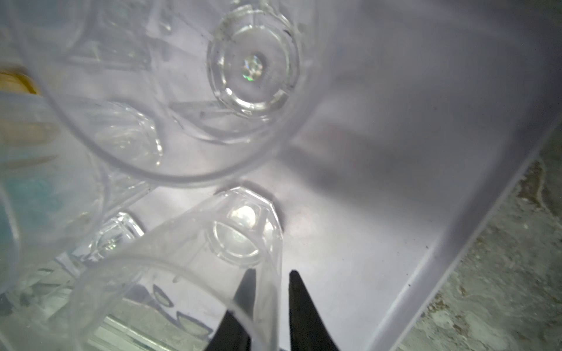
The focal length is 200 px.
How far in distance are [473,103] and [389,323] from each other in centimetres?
15.3

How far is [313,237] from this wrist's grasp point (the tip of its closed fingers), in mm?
60

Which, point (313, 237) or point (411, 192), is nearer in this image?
point (411, 192)

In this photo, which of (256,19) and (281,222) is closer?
(256,19)

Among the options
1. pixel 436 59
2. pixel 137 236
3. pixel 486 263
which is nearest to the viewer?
pixel 436 59

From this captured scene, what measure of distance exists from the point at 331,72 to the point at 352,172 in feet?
0.19

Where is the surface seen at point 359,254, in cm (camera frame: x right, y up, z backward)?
(6.3, -5.6, -14.4)

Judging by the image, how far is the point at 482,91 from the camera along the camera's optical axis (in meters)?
0.11

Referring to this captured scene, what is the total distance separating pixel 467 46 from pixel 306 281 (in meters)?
0.17

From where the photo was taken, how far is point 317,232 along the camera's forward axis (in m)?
0.14

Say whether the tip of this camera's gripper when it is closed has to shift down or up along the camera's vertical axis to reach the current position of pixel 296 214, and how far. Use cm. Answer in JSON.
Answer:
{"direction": "up", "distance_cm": 2.1}

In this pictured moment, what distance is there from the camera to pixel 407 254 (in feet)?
0.45

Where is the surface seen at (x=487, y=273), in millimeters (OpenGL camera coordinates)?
(146, -64, -133)

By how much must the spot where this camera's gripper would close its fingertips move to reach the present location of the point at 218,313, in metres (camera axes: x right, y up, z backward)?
(-0.050, -0.072, -0.087)

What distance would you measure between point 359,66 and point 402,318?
0.569ft

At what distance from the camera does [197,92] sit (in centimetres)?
12.9

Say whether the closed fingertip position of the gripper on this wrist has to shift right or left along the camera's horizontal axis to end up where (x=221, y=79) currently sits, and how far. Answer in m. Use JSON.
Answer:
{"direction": "left", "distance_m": 0.033}

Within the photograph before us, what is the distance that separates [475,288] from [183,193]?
8.69 inches

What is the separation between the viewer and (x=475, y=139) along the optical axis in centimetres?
11.3

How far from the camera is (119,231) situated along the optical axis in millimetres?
174

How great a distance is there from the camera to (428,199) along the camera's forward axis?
12.5 cm

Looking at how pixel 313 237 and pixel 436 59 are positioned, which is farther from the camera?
pixel 313 237

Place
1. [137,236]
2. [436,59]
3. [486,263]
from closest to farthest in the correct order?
[436,59], [486,263], [137,236]

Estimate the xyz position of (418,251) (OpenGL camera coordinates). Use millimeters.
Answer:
(100, -51, -135)

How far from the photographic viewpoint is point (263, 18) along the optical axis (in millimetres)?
114

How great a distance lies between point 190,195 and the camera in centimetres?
15.5

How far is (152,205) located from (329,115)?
6.01 inches
